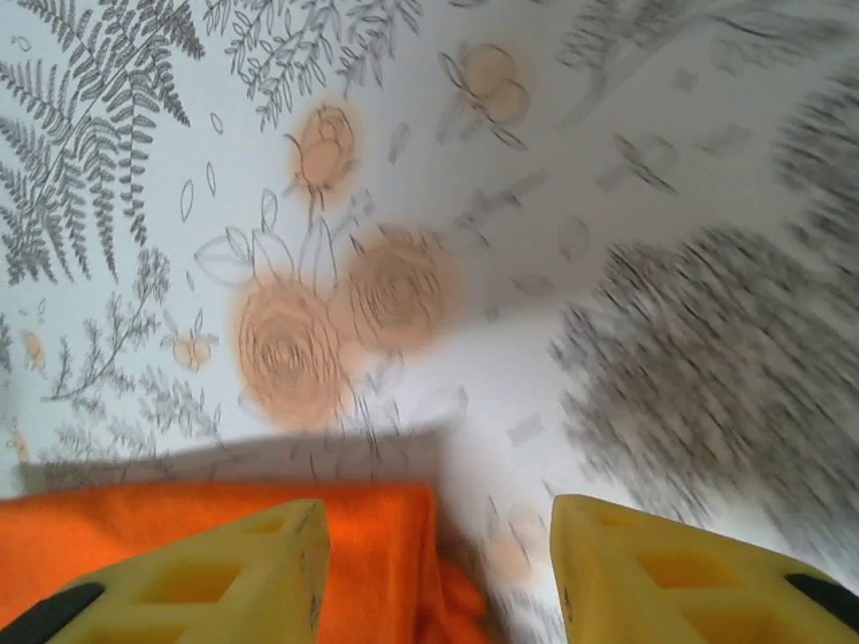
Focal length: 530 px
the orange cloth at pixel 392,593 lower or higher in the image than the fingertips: lower
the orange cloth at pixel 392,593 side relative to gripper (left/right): left
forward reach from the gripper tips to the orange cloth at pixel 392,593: 0.5 in
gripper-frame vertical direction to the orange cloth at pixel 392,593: down
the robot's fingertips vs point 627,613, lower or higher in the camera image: higher
